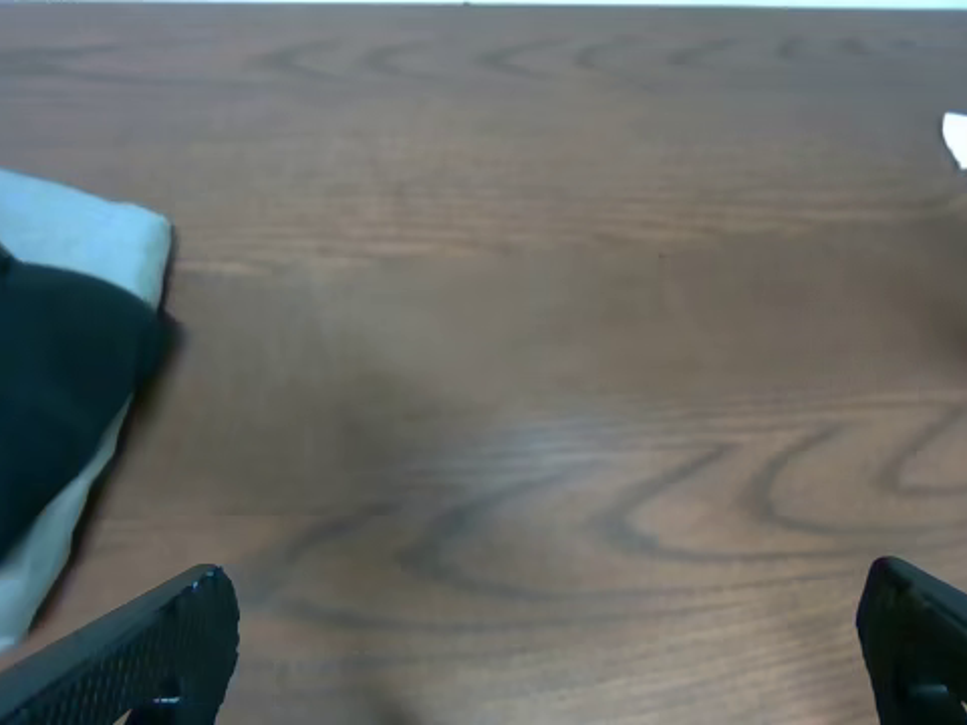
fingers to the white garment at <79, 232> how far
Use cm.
40.9
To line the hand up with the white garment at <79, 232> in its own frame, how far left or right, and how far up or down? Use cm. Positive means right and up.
[-26.9, -2.7]
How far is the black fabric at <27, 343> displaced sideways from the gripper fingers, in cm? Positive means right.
-24.7
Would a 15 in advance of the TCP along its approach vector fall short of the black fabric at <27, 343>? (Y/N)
N
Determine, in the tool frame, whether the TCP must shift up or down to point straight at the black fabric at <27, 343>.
down
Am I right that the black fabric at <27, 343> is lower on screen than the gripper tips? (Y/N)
N
